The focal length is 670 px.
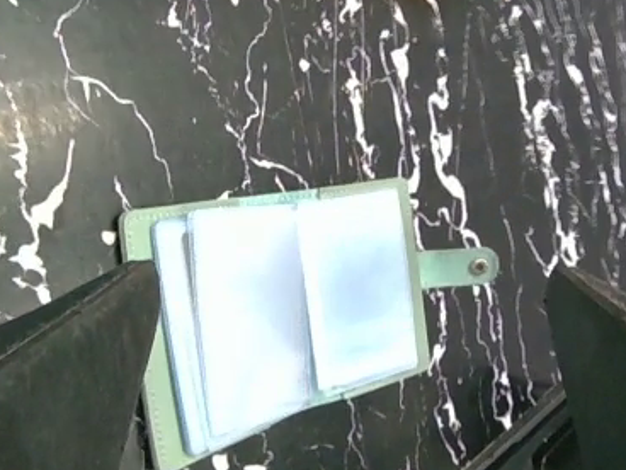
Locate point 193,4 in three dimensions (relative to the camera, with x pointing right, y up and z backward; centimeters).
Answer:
(-5.3, 10.2, -29.2)

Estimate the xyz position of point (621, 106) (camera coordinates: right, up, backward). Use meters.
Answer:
(0.305, 0.126, -0.630)

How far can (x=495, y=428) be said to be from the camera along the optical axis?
0.446m

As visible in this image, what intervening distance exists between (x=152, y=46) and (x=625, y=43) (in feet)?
1.792

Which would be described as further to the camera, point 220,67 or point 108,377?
point 220,67

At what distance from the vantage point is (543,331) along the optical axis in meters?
0.496

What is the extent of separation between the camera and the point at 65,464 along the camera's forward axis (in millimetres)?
108

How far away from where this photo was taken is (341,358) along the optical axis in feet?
1.077

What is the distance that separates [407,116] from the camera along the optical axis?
394 millimetres

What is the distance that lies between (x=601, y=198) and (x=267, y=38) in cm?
39.1

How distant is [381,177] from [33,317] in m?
0.282

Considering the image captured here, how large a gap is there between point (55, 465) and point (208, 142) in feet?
0.674

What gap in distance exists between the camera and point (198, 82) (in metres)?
0.293

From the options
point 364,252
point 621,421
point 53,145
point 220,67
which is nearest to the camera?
point 621,421

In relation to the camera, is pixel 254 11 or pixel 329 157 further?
pixel 329 157

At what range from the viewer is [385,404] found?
0.370 m

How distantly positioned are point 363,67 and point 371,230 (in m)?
0.096

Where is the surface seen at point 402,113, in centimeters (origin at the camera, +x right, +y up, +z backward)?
(5.3, 7.2, -39.0)

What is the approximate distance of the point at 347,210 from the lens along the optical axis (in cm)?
33.2

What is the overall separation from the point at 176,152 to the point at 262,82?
0.200 feet

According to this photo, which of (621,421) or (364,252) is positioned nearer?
(621,421)

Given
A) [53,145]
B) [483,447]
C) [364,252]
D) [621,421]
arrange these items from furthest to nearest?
[483,447]
[364,252]
[53,145]
[621,421]

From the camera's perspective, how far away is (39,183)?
0.806 ft
